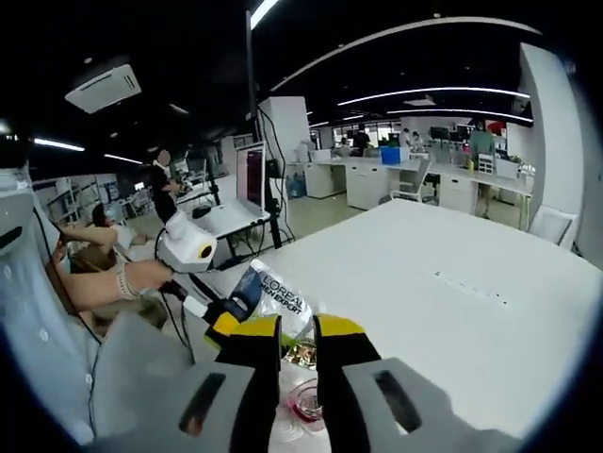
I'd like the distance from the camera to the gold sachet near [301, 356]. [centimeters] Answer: I'd say 30cm.
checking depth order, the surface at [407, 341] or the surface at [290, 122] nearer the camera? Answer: It's the surface at [407, 341].
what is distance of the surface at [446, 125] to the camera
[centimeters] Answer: Depth: 367cm.
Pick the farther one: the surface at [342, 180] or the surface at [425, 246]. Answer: I'd go with the surface at [342, 180].
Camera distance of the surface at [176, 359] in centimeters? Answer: The depth is 28cm.
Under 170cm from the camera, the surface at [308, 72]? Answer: No.
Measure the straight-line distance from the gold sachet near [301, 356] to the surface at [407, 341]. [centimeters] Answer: It's about 20cm.
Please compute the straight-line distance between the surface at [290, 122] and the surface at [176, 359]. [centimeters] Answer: roughly 455cm
